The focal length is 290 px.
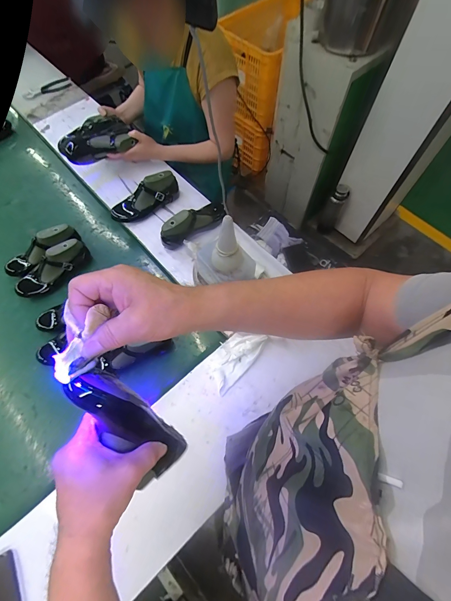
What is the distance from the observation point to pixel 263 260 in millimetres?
803

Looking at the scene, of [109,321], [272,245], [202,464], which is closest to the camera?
[109,321]

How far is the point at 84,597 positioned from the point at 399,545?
0.255 metres

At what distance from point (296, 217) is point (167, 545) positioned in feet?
5.371

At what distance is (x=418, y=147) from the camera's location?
1139 mm

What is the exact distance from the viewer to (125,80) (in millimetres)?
1700

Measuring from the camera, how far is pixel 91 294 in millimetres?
266

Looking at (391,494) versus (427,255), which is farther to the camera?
(427,255)

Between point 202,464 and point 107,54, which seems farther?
point 107,54

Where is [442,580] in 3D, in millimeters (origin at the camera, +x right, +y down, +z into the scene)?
(101, 130, 133)

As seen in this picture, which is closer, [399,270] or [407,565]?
[407,565]

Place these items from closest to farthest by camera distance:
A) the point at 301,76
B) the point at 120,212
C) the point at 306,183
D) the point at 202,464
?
1. the point at 202,464
2. the point at 120,212
3. the point at 301,76
4. the point at 306,183

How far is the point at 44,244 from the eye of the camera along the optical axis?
0.815 m

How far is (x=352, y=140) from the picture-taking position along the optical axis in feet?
3.691

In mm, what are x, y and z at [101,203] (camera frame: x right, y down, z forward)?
(-414, -323, 954)

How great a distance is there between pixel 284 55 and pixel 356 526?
1550 mm

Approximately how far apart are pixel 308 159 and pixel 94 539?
4.833 feet

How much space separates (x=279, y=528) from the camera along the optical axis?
251 millimetres

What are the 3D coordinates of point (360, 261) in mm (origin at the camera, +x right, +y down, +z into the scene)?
(728, -208, 1544)

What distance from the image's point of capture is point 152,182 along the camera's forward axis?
2.700ft

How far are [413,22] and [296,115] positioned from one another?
2.239 ft

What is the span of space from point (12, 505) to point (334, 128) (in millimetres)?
1476

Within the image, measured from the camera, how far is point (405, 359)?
0.258 m
